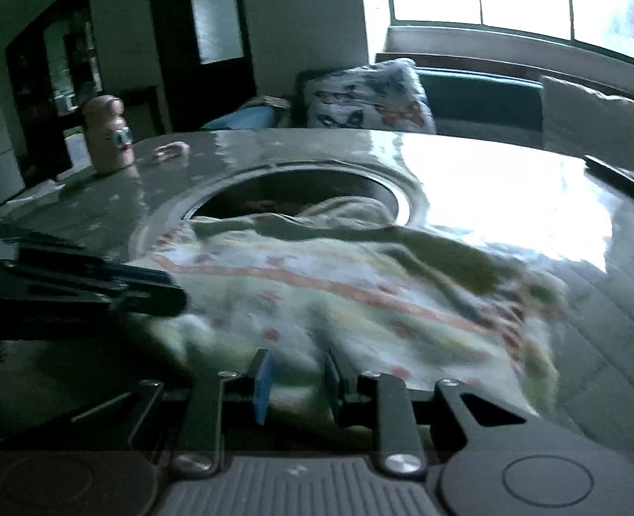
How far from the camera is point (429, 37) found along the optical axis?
6.874 ft

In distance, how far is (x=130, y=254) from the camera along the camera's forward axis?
0.320m

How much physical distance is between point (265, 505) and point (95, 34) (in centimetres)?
369.8

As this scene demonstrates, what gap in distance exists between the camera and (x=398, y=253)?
0.806 ft

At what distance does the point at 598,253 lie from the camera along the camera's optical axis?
25.9cm

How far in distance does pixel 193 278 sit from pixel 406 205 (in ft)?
0.726

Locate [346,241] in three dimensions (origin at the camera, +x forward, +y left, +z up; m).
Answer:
(0.271, -0.022, 0.012)

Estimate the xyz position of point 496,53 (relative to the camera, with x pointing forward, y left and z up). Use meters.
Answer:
(1.955, -1.253, 1.413)

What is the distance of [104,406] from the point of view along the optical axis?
6.9 centimetres

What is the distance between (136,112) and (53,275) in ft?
10.160

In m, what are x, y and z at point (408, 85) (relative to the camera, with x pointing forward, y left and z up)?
(1.580, -0.458, 0.847)

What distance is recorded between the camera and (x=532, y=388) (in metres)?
0.155

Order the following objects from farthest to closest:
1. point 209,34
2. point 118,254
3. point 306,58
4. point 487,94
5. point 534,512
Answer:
point 209,34 → point 306,58 → point 487,94 → point 118,254 → point 534,512

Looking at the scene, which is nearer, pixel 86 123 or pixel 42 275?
pixel 42 275

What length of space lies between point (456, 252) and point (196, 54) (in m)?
2.975

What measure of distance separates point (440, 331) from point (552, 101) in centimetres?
180.3

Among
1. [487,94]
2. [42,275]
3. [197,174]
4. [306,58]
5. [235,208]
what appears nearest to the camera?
[42,275]

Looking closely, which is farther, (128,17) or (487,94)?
(128,17)

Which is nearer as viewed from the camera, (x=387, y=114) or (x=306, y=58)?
(x=387, y=114)

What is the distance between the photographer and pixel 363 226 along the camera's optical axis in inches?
10.93

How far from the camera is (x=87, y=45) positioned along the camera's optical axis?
98.54 inches

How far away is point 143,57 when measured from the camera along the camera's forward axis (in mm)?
2332

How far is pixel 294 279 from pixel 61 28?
429.4cm
